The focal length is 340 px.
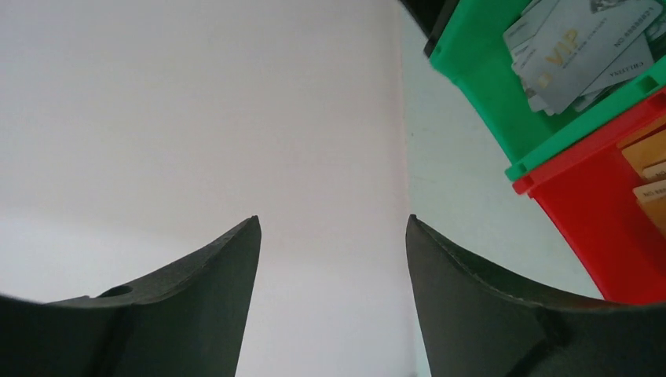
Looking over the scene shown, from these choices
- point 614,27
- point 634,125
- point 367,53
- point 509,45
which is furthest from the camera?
point 367,53

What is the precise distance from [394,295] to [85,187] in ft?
1.869

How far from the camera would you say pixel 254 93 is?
0.405 meters

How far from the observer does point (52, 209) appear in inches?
14.40

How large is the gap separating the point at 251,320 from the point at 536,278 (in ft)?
1.411

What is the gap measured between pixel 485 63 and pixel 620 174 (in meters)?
0.135

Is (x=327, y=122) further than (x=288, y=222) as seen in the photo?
No

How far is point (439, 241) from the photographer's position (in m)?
0.115

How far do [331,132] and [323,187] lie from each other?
8.5 centimetres

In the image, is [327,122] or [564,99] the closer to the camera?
[564,99]

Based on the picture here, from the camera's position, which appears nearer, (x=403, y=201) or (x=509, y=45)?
(x=509, y=45)

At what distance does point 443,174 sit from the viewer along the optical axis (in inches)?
18.17

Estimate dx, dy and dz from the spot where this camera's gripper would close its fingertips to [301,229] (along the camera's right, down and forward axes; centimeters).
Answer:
(-5.2, 4.7, 37.7)

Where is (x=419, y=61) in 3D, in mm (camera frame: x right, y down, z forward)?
(104, -158, 419)

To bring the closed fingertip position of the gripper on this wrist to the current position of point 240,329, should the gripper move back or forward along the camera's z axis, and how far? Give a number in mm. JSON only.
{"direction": "back", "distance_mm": 30}

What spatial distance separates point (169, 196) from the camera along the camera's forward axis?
16.40 inches

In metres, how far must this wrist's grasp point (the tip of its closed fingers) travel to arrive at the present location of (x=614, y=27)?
0.214

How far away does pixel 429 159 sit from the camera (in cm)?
47.9

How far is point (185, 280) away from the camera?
3.25 inches

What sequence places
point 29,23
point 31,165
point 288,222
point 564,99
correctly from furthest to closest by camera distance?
point 288,222, point 31,165, point 29,23, point 564,99

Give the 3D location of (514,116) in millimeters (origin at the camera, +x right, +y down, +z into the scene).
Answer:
(152, -61, 286)

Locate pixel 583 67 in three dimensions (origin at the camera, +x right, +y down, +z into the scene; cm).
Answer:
(16.9, -8.3, 22.8)

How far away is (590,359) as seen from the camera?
4.8cm

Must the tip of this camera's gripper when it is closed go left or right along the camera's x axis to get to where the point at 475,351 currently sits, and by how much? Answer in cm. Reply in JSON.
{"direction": "right", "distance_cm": 3.4}

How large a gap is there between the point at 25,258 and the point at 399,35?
517mm

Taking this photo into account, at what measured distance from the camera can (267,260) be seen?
526mm

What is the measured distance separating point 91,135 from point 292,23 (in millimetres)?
249
